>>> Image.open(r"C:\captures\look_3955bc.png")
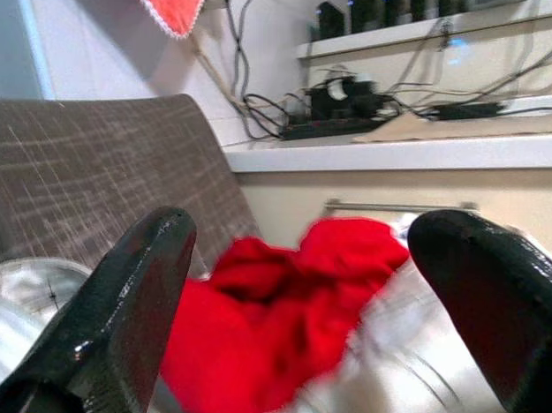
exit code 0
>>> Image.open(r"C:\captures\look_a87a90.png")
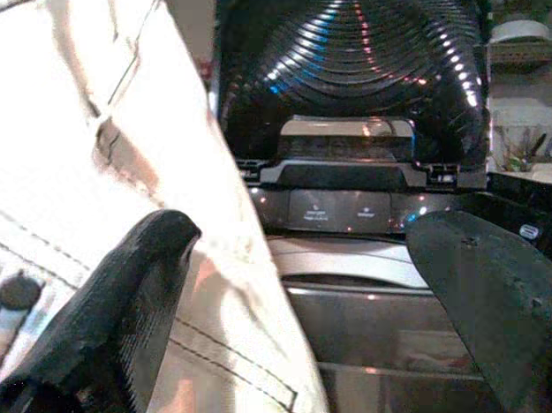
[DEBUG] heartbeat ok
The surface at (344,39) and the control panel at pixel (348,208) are 28cm apart.
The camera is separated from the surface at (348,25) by 58cm.
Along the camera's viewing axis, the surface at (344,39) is 58cm out.
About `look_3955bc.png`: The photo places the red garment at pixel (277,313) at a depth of 25cm.
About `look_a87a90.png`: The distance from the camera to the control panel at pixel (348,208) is 62cm.
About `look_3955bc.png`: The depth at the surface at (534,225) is 43cm.
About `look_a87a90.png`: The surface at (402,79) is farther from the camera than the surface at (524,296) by 51cm.
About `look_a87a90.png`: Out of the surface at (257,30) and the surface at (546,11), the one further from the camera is the surface at (546,11).
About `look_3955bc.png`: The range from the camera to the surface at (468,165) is 43cm.
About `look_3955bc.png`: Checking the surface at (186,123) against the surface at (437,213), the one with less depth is the surface at (437,213).
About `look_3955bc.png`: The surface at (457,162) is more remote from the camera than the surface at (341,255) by 20cm.
